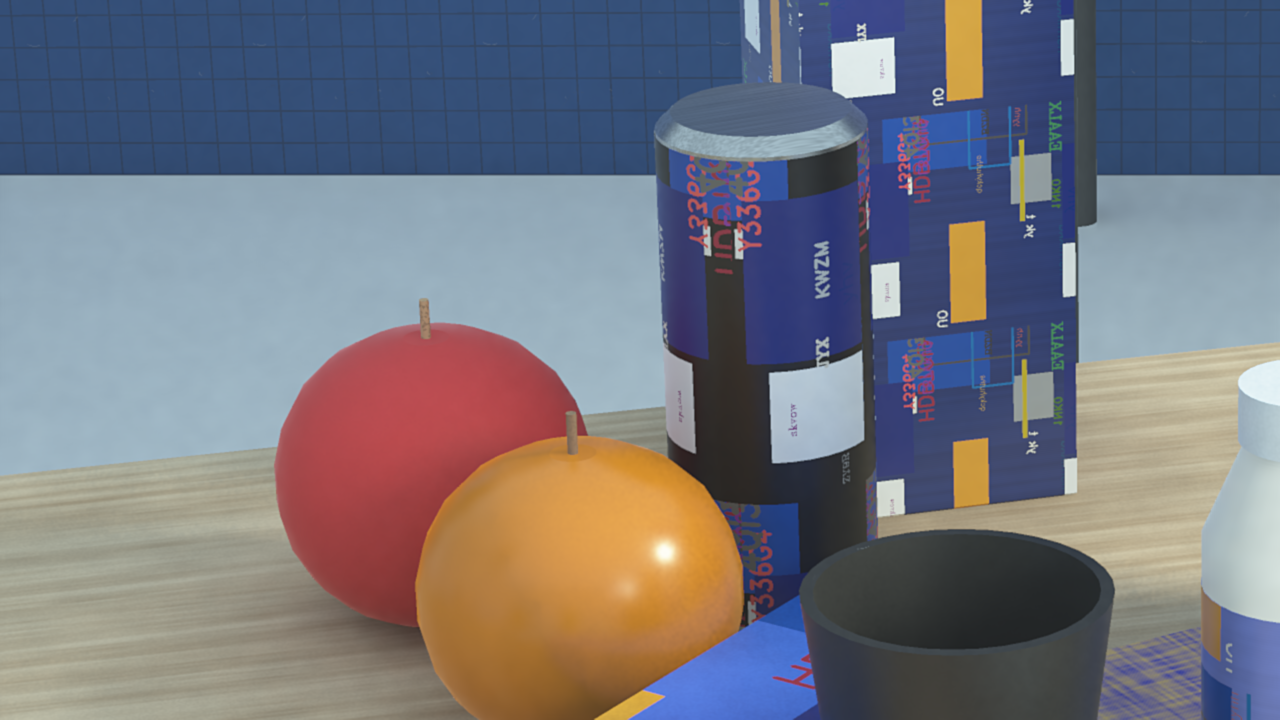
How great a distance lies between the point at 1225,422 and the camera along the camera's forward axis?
1.266 m

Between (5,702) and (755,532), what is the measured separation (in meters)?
0.192

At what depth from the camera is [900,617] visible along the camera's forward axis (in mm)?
1000

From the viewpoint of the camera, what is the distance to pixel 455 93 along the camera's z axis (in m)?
3.445

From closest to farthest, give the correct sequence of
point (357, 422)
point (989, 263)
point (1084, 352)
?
point (357, 422), point (989, 263), point (1084, 352)

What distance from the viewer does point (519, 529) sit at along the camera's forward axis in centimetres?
104.9

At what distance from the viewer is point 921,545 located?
0.998 m

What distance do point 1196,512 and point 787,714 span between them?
0.730ft

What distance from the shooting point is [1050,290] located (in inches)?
47.18

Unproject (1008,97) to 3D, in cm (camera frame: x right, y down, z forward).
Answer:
(9.7, -6.9, 117.7)

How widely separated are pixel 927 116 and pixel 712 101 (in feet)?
0.256

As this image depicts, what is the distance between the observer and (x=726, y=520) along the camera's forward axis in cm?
112.7

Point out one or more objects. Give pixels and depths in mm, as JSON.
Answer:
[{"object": "can", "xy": [770, 322], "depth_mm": 1105}]

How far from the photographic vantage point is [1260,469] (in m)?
0.969

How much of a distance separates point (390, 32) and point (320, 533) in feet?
7.641

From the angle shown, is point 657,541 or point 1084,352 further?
point 1084,352

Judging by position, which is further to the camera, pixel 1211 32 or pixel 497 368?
pixel 1211 32

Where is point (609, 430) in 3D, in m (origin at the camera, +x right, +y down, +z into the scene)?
(-0.009, 0.020, 1.280)
